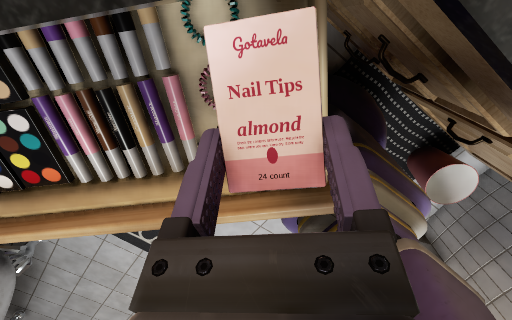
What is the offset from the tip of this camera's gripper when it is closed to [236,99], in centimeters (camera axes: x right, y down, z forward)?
(-1.7, -1.5, -1.3)

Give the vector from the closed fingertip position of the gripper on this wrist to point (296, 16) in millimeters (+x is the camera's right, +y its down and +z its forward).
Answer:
(9, -47, -25)

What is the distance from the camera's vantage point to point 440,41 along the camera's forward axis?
0.303 m

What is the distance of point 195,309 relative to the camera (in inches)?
2.37

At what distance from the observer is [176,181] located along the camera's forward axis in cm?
33.4

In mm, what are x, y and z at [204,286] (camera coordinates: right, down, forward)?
(-13, 32, 63)

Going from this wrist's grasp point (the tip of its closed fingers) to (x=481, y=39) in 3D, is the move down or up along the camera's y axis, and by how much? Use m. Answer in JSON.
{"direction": "up", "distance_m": 0.062}

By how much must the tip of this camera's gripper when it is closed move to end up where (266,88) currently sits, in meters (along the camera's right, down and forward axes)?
(-0.004, -0.019, -0.016)

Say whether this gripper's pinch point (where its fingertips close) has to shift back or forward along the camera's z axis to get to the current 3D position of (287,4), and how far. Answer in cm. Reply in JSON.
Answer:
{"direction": "forward", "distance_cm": 11.6}

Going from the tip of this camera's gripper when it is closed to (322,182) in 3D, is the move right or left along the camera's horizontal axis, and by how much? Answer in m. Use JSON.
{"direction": "right", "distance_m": 0.024}

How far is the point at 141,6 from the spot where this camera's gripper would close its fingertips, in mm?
116

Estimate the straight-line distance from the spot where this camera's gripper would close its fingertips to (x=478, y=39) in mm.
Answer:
149

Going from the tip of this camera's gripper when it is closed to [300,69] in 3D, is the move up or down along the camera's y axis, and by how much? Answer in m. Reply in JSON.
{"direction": "up", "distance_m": 0.026}

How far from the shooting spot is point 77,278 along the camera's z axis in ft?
5.023

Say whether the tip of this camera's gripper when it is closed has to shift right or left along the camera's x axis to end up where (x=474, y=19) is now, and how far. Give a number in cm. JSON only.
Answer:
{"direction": "right", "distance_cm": 11.7}

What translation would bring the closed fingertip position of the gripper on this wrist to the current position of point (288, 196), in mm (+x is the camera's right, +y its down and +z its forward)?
(29, 55, 155)

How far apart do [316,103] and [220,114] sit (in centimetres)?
4.5

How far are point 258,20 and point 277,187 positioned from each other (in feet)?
0.250

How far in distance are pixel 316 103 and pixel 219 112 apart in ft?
0.149

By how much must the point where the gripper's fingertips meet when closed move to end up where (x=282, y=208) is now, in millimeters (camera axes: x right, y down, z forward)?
(20, 66, 141)
